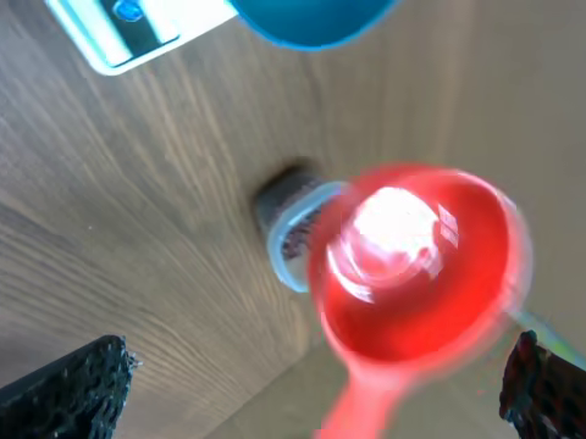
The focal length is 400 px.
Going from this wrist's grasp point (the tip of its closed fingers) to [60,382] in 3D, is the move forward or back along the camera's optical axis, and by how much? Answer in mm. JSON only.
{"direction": "back", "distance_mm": 19}

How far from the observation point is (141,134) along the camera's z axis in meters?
0.336

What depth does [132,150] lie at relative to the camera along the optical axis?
34.1 cm

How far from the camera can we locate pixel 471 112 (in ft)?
1.949

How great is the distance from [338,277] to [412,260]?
0.087 ft

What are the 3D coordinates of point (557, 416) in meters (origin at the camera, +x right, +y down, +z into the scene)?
(0.053, 0.040, 0.075)

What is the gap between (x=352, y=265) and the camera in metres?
0.128

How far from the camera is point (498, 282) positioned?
4.65 inches

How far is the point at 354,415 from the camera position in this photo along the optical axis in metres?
0.125

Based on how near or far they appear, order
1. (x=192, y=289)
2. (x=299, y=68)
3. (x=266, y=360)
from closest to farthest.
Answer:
(x=299, y=68)
(x=192, y=289)
(x=266, y=360)

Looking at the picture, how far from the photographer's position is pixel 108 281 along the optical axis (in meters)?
0.412

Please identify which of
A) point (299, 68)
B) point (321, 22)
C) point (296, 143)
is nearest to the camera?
point (321, 22)

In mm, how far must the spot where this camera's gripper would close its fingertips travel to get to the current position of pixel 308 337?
756

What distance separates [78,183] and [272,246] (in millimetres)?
186

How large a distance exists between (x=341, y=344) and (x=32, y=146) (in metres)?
0.278

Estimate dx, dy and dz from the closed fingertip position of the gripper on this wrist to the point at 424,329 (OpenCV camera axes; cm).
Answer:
(3.7, 0.2, 3.1)

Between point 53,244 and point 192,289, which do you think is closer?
point 53,244

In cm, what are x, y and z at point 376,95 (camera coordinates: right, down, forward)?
(10.4, -15.3, 48.3)

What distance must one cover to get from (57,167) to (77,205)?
0.131ft

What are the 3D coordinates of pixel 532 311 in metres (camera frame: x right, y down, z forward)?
(0.484, 0.186, 0.761)

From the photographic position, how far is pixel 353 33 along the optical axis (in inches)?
10.32

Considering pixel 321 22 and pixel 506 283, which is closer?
pixel 506 283

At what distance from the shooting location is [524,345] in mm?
88

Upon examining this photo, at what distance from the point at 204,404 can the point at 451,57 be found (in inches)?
27.36

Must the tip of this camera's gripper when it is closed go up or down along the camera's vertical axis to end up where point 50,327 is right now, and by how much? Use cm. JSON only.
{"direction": "down", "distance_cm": 7.3}

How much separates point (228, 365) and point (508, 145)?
573 mm
